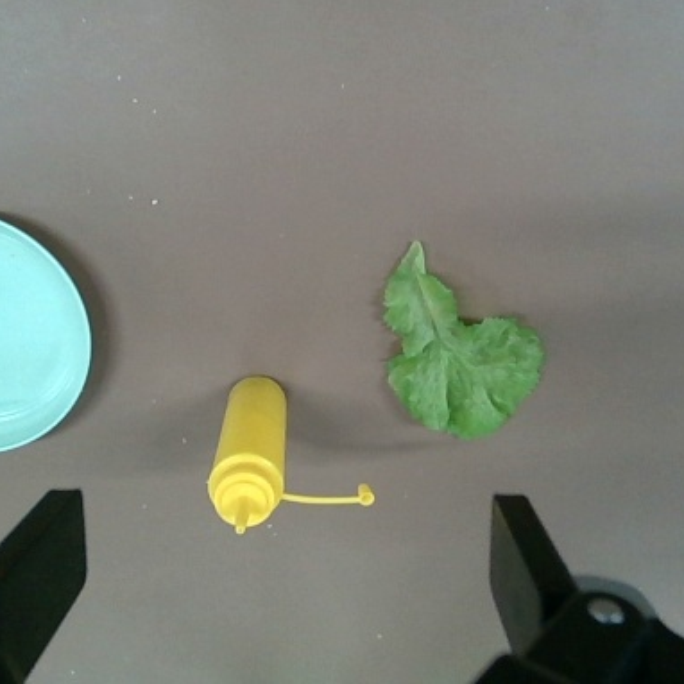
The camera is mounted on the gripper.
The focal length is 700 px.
Q: If you cropped inward from the left edge of this photo, which would be cut off first, the yellow squeeze bottle at x=249, y=450 or the green lettuce leaf at x=459, y=357? Answer in JSON.
A: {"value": "the yellow squeeze bottle"}
Q: If the gripper sweeps from the far right of the camera view to the far left, does it pass the yellow squeeze bottle at x=249, y=450 after or before passing its current position? Answer in JSON.
A: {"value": "after"}
